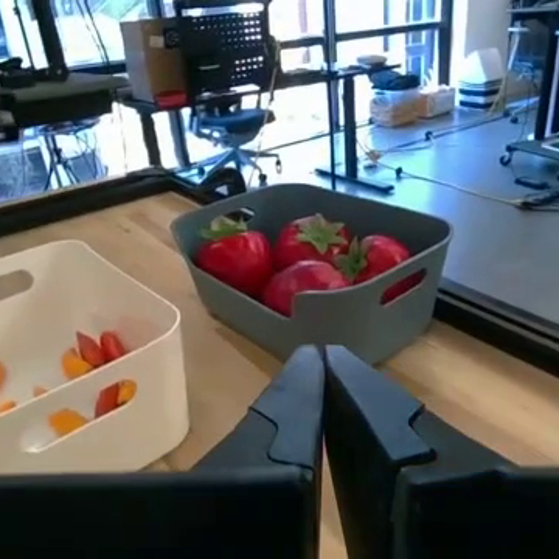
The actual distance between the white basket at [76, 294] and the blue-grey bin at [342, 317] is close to 226 millimeters.
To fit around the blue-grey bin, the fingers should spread 210 millimeters.
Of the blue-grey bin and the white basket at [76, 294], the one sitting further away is the white basket.
